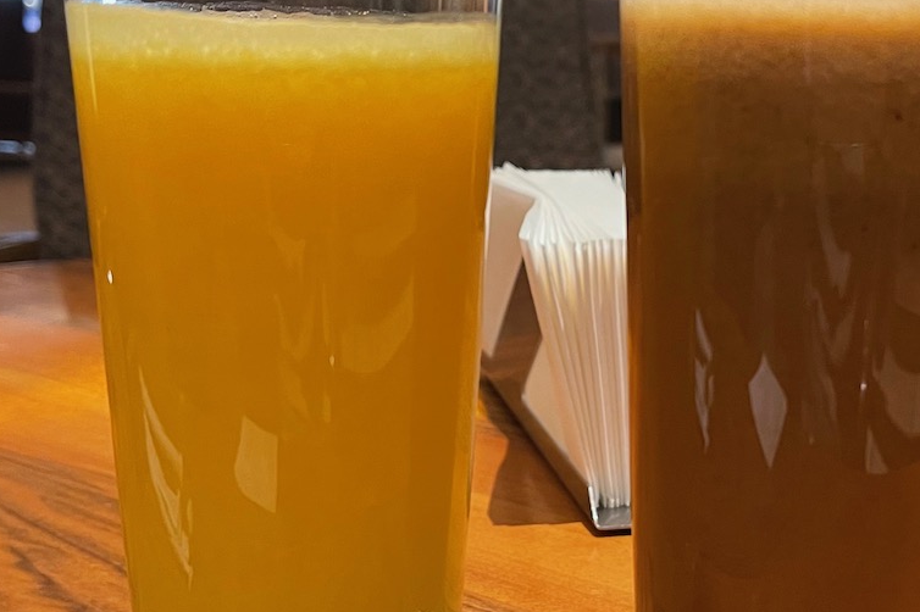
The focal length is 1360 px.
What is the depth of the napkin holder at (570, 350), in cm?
68.6
